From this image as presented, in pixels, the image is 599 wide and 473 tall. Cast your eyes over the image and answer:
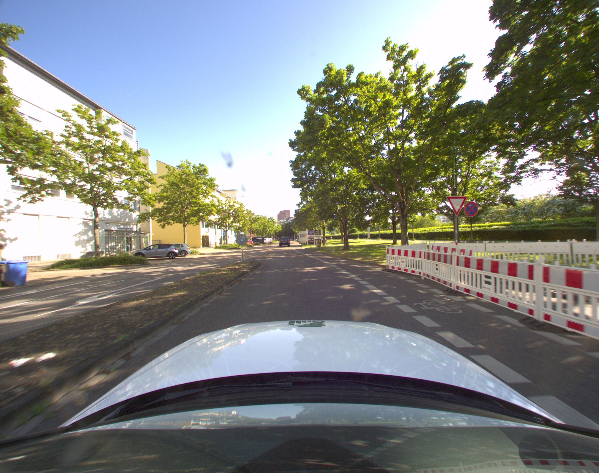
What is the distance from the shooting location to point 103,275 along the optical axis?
1219cm

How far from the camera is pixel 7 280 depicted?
9.15 meters

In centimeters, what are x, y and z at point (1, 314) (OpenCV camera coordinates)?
(-719, 187, 533)

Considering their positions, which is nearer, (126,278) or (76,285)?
(76,285)

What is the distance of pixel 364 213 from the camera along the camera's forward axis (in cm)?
3079

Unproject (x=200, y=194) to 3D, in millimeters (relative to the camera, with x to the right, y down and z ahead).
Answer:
(-12050, -4663, 26269)

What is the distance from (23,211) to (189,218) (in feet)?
41.0

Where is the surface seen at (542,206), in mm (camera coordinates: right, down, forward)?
(40346, -4820, 37812)

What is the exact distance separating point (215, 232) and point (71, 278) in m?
43.7

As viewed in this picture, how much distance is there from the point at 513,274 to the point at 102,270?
62.7 feet

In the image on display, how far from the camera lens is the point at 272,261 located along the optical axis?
14987mm

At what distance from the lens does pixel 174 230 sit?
4585 centimetres

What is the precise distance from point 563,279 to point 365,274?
19.7 feet

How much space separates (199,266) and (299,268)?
7.25 meters

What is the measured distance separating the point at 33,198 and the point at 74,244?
7.27 metres

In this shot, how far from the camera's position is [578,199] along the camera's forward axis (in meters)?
18.4

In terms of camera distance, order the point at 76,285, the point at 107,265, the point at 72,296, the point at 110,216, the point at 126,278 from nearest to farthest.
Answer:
1. the point at 72,296
2. the point at 76,285
3. the point at 126,278
4. the point at 107,265
5. the point at 110,216

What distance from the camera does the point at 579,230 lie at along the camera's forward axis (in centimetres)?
2148

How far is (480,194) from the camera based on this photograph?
71.8 feet

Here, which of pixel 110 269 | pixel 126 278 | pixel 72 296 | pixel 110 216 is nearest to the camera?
pixel 72 296

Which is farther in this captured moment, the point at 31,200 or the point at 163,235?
the point at 163,235

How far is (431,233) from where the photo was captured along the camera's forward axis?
126 feet
